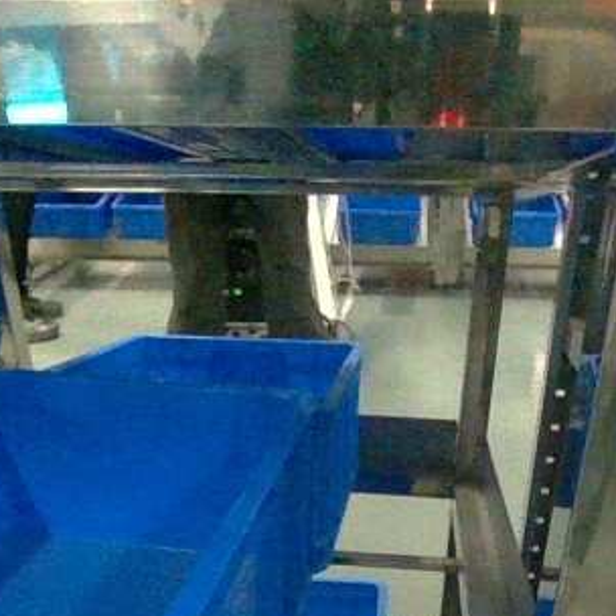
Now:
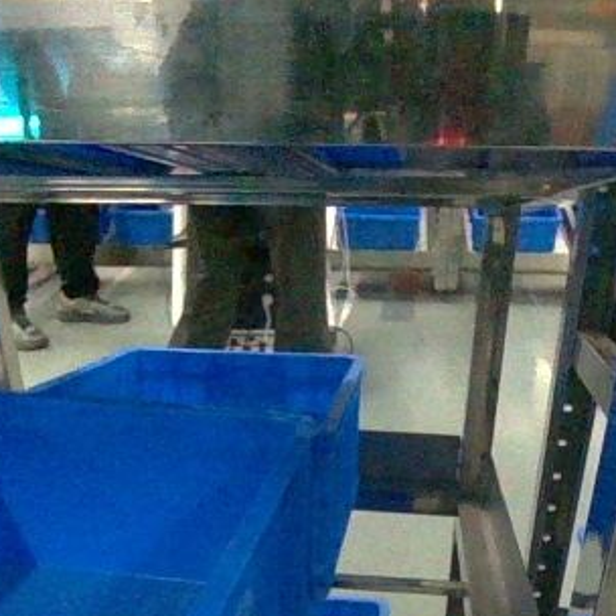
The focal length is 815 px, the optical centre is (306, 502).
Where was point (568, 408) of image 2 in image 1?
[560, 393]
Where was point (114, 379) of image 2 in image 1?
[122, 364]
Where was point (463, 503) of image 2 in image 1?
[459, 486]
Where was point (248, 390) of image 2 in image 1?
[251, 374]
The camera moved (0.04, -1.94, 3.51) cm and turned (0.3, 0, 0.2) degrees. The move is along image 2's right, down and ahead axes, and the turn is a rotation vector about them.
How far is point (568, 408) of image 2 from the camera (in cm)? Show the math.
In image 1: (560, 393)
Lens distortion: small
Corrected for the turn = (560, 393) rotated by (-0.3, 0, -0.2) degrees = (559, 396)
Shift in y = 396 − 408 = -12 px
Pixels from centre = 396 − 502 = -106 px
Depth = (focal length × move down − pixels from centre × move ahead) ÷ shift = (815 × (-1.94) − (-106) × 3.51) ÷ (-12) = (-1581.1 − (-372.06)) ÷ (-12) = -1209.04 ÷ (-12) = 100.8 cm
